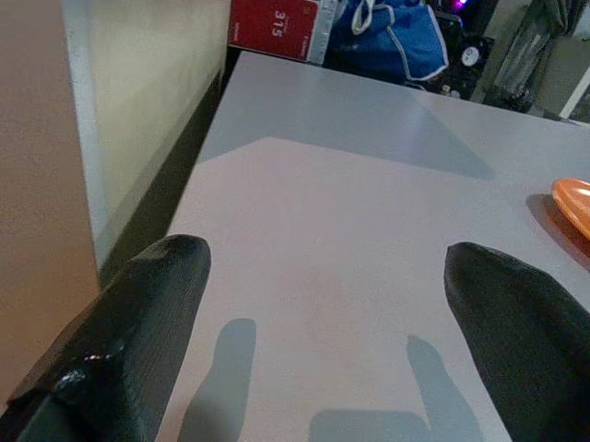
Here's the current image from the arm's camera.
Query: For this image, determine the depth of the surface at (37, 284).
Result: 22.7 cm.
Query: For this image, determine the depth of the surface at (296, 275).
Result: 19.8 cm.
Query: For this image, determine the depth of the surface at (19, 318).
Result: 24.3 cm.
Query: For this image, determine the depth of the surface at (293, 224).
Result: 24.0 cm.
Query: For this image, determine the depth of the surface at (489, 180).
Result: 38.3 cm.
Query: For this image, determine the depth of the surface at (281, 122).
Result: 39.6 cm.
